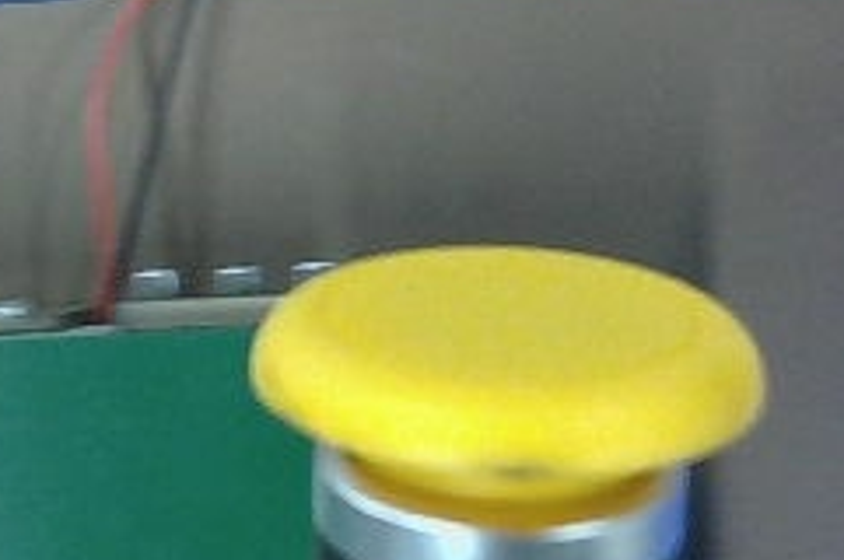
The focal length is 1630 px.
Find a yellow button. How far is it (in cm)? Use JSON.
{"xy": [492, 376], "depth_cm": 12.7}
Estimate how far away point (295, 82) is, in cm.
35.5
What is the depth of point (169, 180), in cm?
35.6
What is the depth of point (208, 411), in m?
0.29
